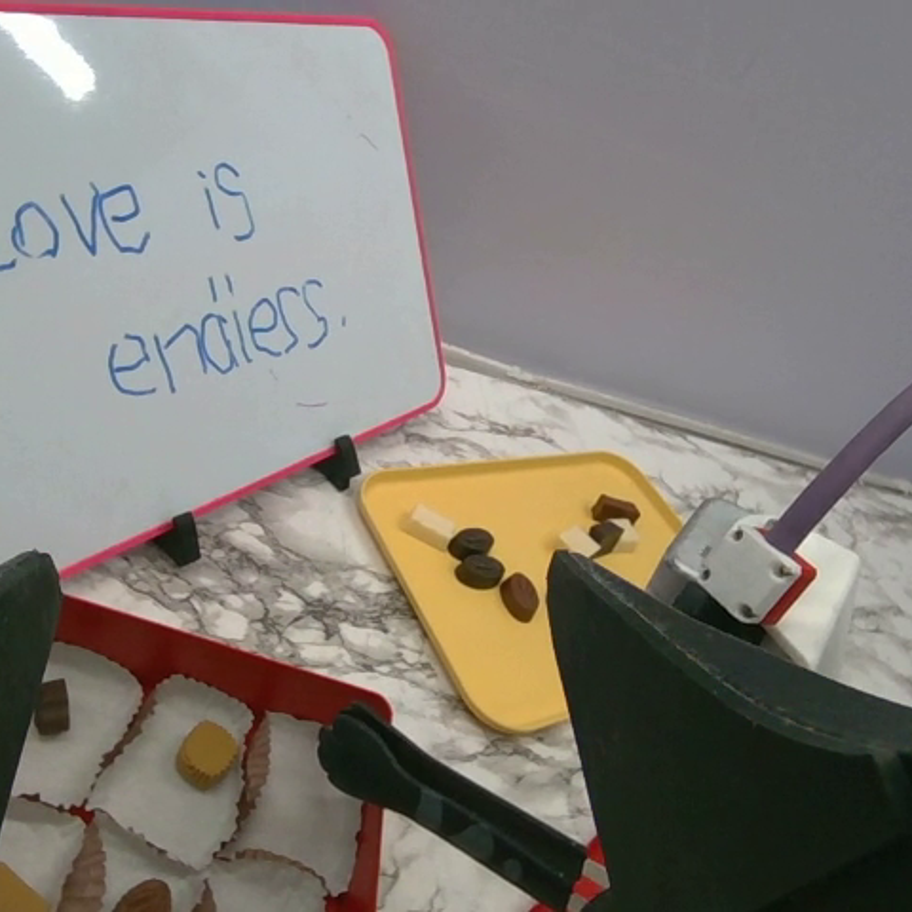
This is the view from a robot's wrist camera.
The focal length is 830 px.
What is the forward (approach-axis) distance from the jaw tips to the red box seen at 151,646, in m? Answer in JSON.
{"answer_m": 0.122}
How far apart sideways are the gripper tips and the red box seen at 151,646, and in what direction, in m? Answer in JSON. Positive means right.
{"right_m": -0.090}
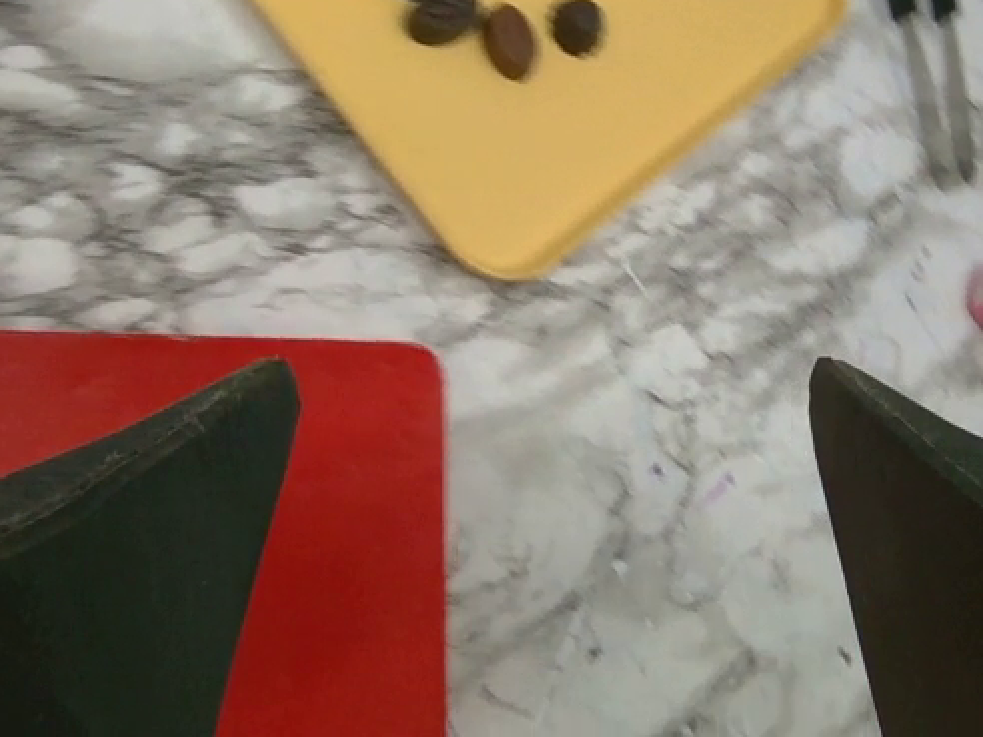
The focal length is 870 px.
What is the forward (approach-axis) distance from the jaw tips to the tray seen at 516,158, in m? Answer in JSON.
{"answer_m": 0.219}
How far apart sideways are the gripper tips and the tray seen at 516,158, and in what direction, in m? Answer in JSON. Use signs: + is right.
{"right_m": -0.026}
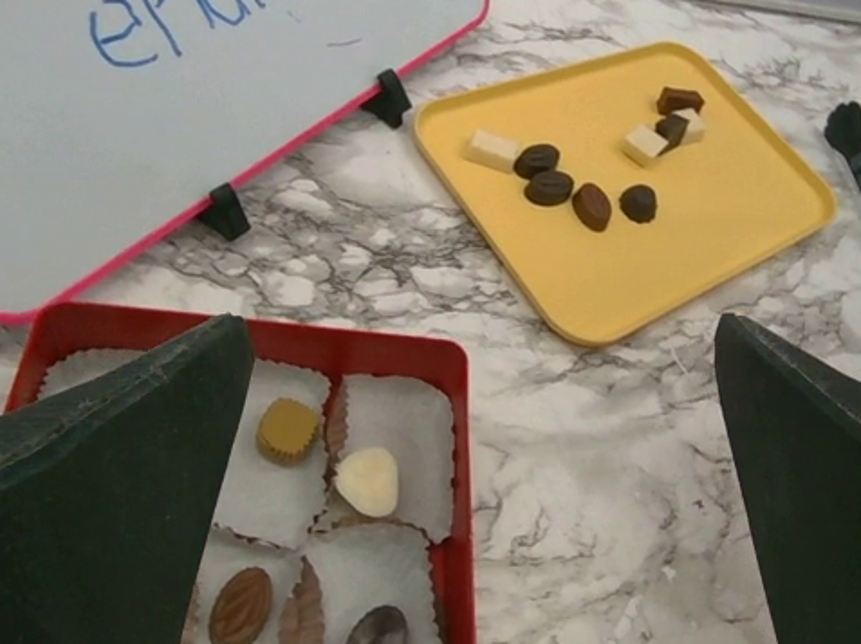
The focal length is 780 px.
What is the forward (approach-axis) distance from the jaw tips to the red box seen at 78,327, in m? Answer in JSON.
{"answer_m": 0.122}
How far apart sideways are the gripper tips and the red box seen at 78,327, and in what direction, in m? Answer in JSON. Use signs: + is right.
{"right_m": -0.199}
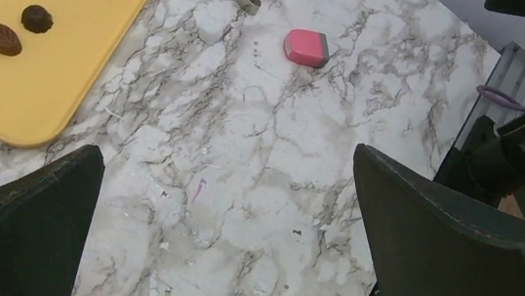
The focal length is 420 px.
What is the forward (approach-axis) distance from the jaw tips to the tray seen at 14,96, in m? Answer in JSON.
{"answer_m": 0.171}
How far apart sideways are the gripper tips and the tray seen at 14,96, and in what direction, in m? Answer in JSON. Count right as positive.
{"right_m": -0.204}
